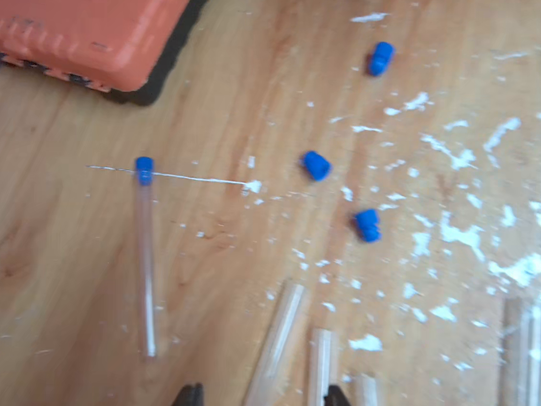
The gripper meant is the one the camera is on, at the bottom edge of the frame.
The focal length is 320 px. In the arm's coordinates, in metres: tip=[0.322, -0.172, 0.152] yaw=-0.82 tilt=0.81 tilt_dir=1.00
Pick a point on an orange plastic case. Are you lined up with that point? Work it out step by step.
Orange plastic case: at (79, 6)
Going straight down, the gripper lands at: (317, 361)
Error right in the image ≈ -0.194 m
Error up in the image ≈ 0.283 m
Image right, in the arm's axes = (cos(yaw), sin(yaw)) = (cos(-0.82), sin(-0.82)) = (0.682, -0.731)
Image up, in the arm's axes = (-sin(yaw), cos(yaw)) = (0.731, 0.682)
Move = error right × image right + error up × image up = -0.194 × (0.682, -0.731) + 0.283 × (0.731, 0.682) = (0.075, 0.335) m
Goal = tip + move = (0.322, -0.172) + (0.075, 0.335) = (0.397, 0.163) m
Length of the move = √(0.075² + 0.335²) = 0.343 m
Lined up (within 0.02 m)? 0.343 ≥ 0.02, so no
